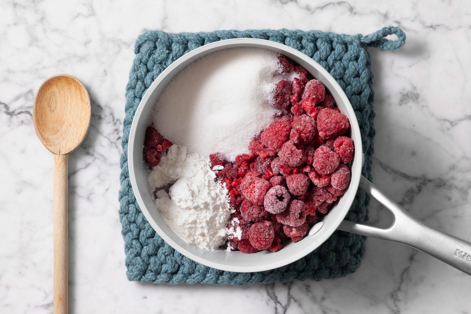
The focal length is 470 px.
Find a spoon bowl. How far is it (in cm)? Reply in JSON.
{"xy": [62, 113], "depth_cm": 41.6}
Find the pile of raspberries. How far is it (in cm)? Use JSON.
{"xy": [287, 167], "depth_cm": 34.0}
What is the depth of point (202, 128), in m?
0.369
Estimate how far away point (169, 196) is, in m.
0.369
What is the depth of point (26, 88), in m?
0.435
